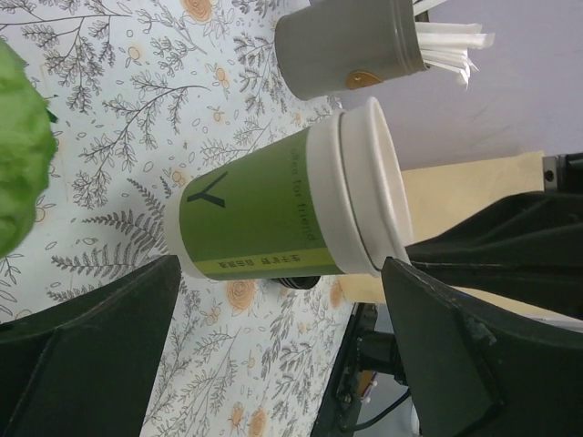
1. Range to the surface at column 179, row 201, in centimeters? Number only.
20.2
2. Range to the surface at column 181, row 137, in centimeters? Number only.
29.2
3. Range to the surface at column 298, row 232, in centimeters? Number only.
16.4
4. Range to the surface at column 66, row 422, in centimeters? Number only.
7.5
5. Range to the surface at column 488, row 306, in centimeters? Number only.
9.2
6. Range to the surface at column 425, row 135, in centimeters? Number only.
59.9
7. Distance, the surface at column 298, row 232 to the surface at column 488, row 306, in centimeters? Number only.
8.8
